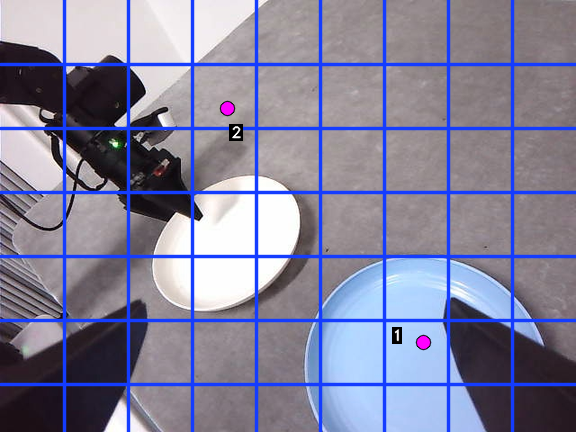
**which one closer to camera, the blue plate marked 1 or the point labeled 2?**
The blue plate marked 1.

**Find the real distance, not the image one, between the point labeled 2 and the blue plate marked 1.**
Roughly 20.5 inches.

